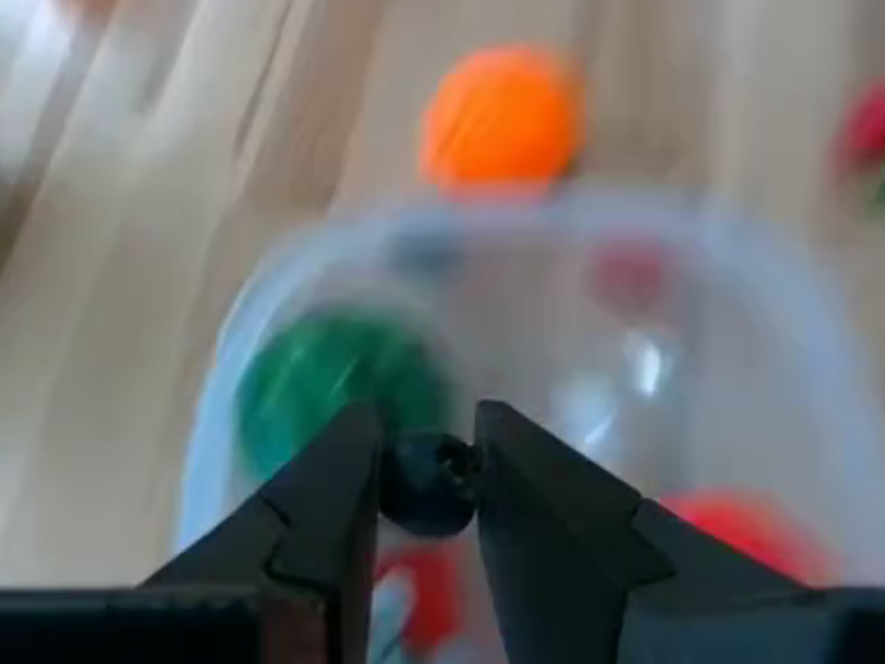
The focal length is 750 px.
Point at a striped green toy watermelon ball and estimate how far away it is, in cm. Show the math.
Location: (346, 358)
Edge pixels: (235, 410), (433, 356)
Size in the image = √((433 − 235)² + (410 − 356)²) = 205 px
Physical size ≈ 5.4 cm
Depth = focal length × physical size / size in the image = 750 × 5.4 / 205 = 19.8 cm
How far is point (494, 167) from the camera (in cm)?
25.0
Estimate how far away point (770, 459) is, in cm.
21.5
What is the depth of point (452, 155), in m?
0.252
